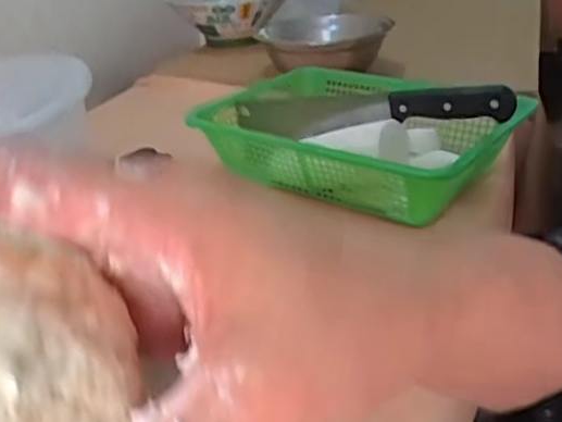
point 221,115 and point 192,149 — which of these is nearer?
point 221,115

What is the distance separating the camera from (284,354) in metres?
0.136

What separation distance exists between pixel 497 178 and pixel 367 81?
0.200m

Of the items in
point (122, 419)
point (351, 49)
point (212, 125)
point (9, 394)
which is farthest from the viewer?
point (351, 49)

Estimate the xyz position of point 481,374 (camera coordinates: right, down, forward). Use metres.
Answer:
(0.061, 0.050, 0.201)

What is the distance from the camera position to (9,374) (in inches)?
4.49

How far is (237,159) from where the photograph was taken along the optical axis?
0.700 meters

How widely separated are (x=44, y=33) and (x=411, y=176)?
0.859 m

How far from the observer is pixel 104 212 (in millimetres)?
133

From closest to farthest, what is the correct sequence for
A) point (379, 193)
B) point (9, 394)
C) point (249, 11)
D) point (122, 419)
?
point (9, 394), point (122, 419), point (379, 193), point (249, 11)

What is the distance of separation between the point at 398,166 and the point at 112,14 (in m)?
0.915

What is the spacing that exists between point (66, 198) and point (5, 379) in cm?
3.7

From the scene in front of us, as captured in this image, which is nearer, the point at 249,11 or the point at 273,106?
the point at 273,106

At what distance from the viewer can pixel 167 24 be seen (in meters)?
1.196

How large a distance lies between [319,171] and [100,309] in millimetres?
486

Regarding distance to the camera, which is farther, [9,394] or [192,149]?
[192,149]

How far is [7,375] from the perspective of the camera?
0.374 feet

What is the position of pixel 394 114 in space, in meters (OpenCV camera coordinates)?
(0.108, -0.092, 0.627)

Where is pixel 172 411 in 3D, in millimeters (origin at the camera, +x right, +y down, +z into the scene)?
(-22, 40, 130)

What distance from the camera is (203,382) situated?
0.436 feet

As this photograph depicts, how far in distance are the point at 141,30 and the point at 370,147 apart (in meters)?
0.785

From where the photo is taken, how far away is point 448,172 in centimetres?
55.2

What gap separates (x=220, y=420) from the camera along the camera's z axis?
5.08 inches
